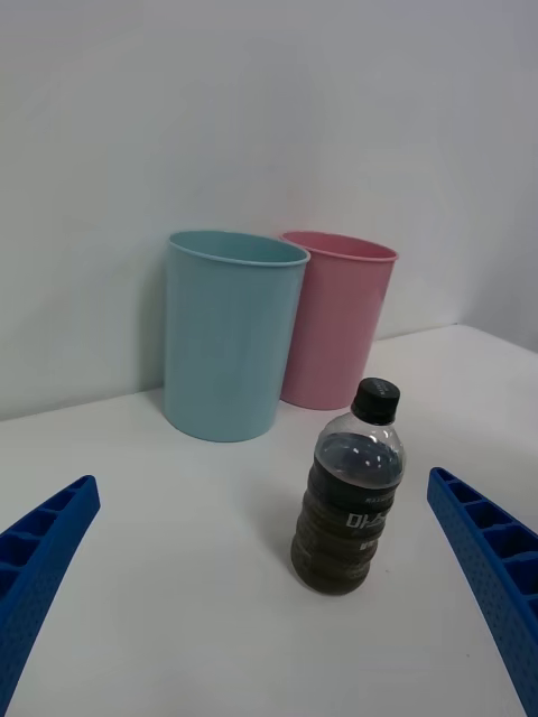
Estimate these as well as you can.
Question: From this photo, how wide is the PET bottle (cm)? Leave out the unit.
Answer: 6.5

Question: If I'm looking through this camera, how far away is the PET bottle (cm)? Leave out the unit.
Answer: 31.7

